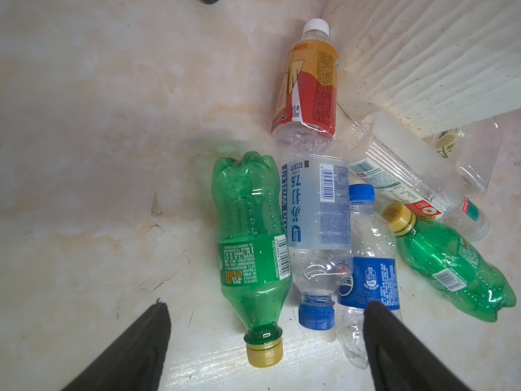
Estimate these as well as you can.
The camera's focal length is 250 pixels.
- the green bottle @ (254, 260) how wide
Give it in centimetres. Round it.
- 5 cm
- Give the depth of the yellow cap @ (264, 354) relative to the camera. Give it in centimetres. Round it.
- 19 cm from the camera.
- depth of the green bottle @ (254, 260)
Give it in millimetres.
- I'd say 183 mm.
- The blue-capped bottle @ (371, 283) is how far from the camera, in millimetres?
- The camera is 217 mm from the blue-capped bottle @ (371, 283).
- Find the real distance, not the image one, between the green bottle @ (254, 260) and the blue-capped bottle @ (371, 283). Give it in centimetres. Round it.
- The distance is about 11 cm.
